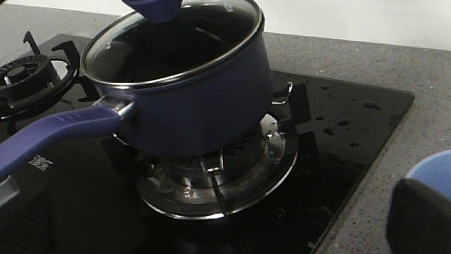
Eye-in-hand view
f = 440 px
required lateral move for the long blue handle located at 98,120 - left
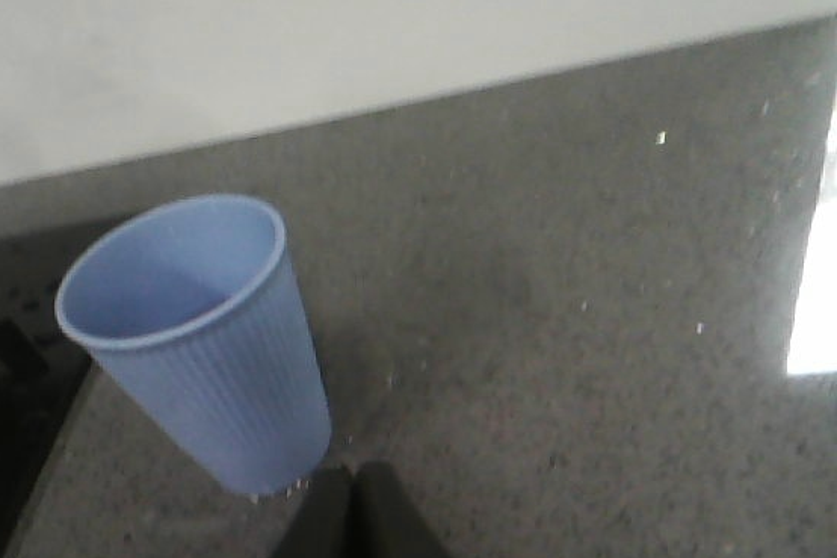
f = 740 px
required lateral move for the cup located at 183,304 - left
